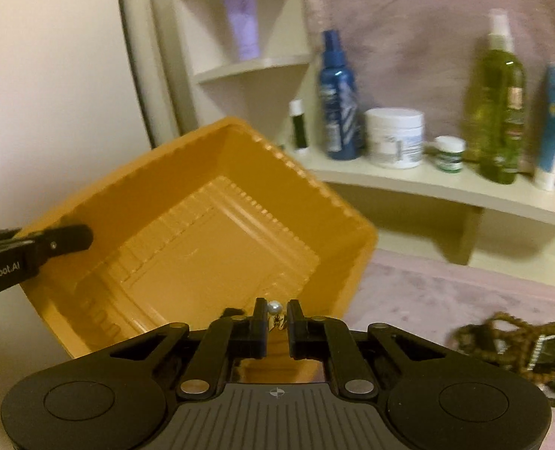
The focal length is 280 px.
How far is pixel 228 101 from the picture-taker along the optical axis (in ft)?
1.197

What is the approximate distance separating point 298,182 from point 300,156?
0.206 feet

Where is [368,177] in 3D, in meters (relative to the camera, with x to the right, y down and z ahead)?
(0.091, -0.049, 0.266)

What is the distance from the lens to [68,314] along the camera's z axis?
0.428 feet

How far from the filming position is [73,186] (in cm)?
38.0

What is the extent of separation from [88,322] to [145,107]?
0.441 metres

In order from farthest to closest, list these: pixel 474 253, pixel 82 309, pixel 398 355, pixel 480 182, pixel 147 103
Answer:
pixel 147 103 → pixel 474 253 → pixel 480 182 → pixel 82 309 → pixel 398 355

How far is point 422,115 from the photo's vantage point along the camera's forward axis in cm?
24.4

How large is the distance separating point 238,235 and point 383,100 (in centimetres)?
22.2

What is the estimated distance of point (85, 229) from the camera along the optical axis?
167 millimetres

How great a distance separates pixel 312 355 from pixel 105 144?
499 mm

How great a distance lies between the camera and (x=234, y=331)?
0.285 ft

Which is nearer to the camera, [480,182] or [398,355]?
[398,355]

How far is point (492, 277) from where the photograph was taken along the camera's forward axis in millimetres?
228

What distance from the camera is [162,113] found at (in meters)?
0.452

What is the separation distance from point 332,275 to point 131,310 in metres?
0.185

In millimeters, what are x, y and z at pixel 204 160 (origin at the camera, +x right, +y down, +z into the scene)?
(-75, -67, 278)

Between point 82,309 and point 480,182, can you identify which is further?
point 480,182

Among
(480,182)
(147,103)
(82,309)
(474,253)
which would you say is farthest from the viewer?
(147,103)

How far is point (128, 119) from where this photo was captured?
1.452 ft

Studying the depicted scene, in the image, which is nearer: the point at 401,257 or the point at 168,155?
the point at 168,155

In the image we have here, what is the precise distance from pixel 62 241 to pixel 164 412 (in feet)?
0.520

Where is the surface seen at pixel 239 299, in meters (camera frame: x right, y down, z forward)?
(-0.035, 0.067, 0.246)
